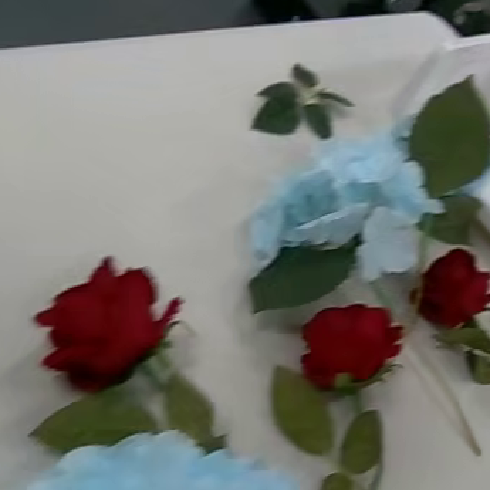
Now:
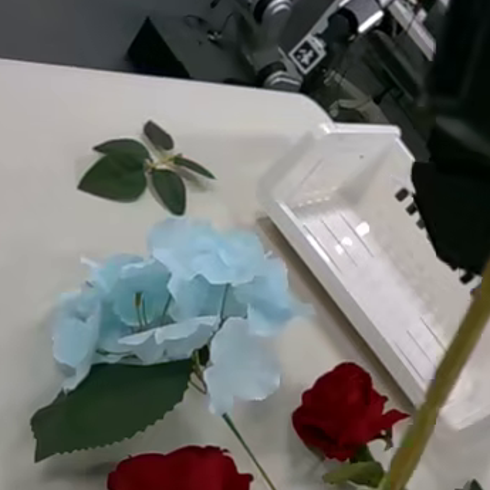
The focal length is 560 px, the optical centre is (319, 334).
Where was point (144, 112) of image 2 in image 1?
[290, 58]
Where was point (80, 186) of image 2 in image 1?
[252, 127]
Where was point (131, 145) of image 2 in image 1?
[285, 87]
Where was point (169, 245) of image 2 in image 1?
[330, 159]
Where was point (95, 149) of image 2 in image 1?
[258, 95]
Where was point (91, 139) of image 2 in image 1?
[252, 87]
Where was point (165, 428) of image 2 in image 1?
[335, 301]
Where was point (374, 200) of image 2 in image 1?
out of view
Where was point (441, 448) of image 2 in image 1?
out of view
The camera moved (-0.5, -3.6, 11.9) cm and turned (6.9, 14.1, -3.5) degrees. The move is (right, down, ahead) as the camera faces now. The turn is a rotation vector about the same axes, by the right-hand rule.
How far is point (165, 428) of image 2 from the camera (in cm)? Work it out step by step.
Match in image 1: (335, 301)
Lens distortion: small
With the camera's turn undone = (335, 301) rotated by (-6.9, -14.1, 3.5) degrees = (195, 366)
Disparity in y = 366 - 428 = -62 px
Pixels from centre = 366 - 334 = 32 px
Depth = (focal length · move down - pixels from centre · move ahead) / disparity = (560 · (-3.6) - 32 · 11.9) / (-62) = (-2016 - 380.8) / (-62) = -2396.8 / (-62) = 38.7 cm
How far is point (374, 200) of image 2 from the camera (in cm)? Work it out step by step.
Match in image 1: out of view, so can't triangulate
Depth by eye ≈ 81.7 cm
